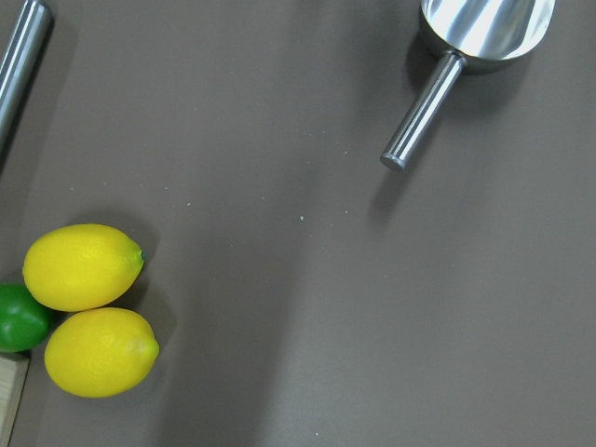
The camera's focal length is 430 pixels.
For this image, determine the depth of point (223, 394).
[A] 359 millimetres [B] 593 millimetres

[A] 359 millimetres

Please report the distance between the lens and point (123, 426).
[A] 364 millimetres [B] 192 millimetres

[A] 364 millimetres

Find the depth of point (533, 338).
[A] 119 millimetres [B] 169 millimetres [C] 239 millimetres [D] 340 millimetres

[D] 340 millimetres

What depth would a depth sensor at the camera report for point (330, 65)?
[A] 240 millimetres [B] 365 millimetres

[B] 365 millimetres

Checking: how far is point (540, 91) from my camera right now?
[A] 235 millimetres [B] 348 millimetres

[B] 348 millimetres

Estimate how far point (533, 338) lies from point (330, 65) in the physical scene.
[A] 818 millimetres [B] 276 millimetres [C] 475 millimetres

[B] 276 millimetres

